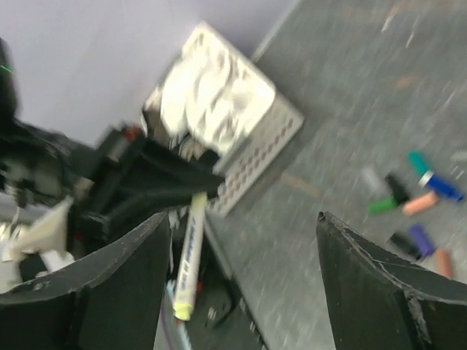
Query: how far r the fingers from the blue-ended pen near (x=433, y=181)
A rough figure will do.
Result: 272mm
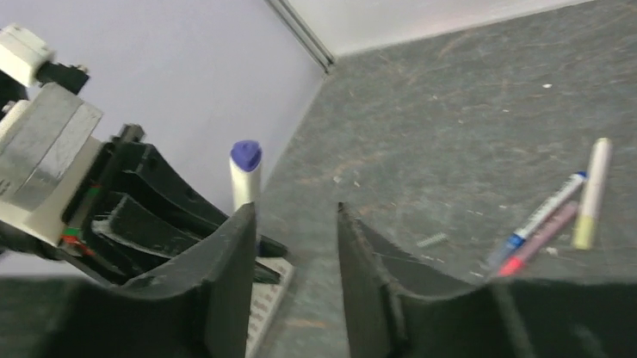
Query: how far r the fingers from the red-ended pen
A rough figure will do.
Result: 341mm
